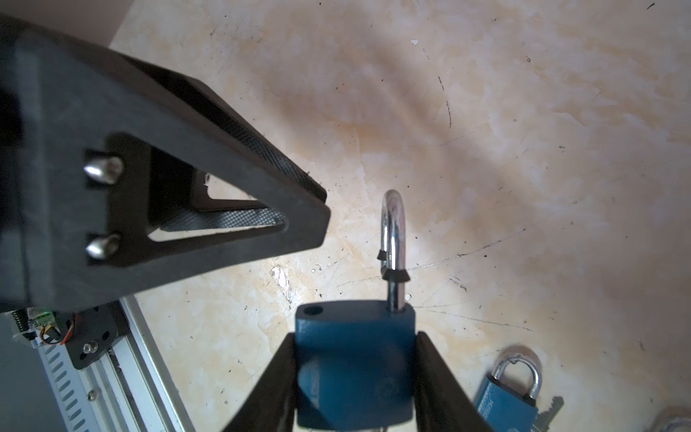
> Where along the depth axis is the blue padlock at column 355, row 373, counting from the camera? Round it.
~8 centimetres.
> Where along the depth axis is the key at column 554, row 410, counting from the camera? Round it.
~18 centimetres.
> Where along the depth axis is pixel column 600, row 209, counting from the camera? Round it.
~19 centimetres.
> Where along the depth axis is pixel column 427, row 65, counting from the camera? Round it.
~23 centimetres.
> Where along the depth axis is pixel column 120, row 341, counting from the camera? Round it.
~26 centimetres.
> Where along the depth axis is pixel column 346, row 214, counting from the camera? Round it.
~23 centimetres.
